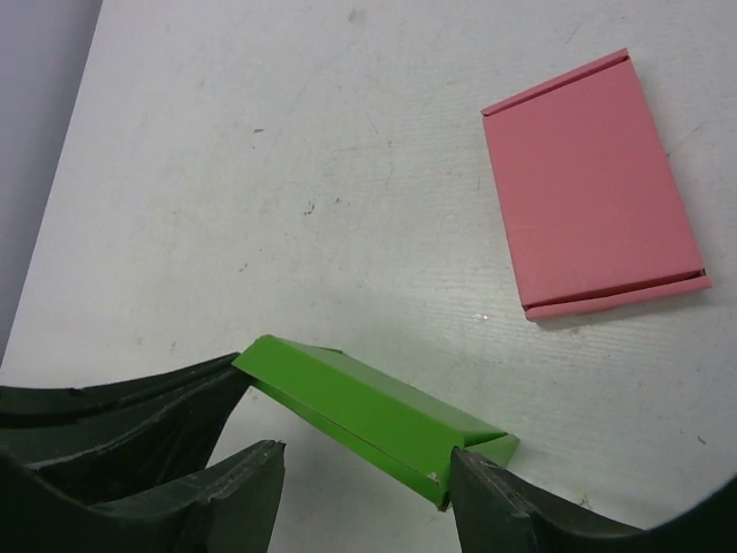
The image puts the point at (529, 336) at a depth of 24.5 centimetres.
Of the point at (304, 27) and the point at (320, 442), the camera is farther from the point at (304, 27).
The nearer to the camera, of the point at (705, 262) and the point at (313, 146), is the point at (705, 262).
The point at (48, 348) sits 51.0 centimetres from the camera.
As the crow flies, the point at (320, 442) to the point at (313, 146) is 22.1 centimetres.
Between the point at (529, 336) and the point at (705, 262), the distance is 8.9 centimetres.
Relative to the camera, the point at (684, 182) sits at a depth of 22.2 centimetres.
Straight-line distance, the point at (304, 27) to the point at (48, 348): 44.5 centimetres.
